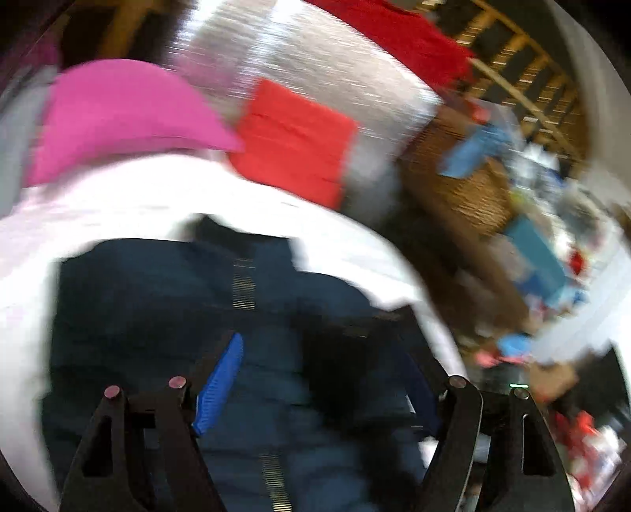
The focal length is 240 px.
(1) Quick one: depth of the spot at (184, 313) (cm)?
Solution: 21.9 cm
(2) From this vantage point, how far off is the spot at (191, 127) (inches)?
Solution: 12.5 in
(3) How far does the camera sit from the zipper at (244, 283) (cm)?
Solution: 29.9 cm
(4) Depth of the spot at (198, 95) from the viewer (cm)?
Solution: 34.1 cm
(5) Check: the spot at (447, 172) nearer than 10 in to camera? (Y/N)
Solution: N
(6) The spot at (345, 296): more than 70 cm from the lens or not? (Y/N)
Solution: N
